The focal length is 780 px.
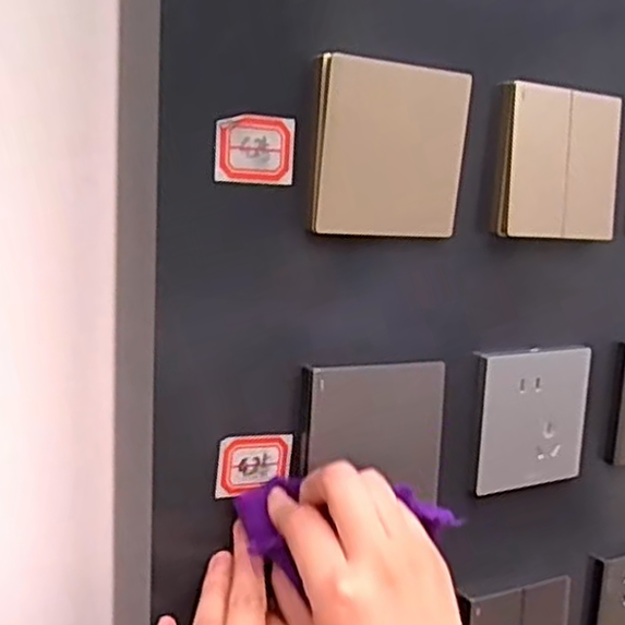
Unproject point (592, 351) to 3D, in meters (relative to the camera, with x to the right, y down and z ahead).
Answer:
(0.178, 0.025, 0.492)

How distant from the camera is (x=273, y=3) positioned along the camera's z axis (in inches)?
14.00

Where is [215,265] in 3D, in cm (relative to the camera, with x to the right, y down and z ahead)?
(-4.7, -2.3, 37.3)

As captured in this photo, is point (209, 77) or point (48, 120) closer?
point (209, 77)

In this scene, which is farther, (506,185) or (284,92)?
(506,185)

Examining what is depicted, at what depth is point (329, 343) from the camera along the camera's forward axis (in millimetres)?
406

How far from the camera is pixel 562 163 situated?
1.462 feet

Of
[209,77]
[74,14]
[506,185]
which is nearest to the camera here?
[209,77]

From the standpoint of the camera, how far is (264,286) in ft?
1.263

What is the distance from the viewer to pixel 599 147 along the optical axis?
0.457 m

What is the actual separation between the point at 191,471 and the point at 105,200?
0.149 meters

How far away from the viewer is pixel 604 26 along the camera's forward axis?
45.5 cm

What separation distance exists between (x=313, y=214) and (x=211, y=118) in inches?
2.65

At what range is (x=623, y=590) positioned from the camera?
0.546m

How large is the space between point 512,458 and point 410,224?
0.548ft

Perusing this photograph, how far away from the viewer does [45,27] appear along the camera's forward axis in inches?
15.03

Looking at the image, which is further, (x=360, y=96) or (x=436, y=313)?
(x=436, y=313)

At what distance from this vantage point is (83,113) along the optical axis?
39.6 cm

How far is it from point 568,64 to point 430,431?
0.227 meters

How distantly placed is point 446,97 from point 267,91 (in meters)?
0.094

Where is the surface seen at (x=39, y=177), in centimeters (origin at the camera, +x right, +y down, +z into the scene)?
(-13.9, -6.9, 39.5)

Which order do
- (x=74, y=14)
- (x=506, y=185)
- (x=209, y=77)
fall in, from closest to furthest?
(x=209, y=77) → (x=74, y=14) → (x=506, y=185)
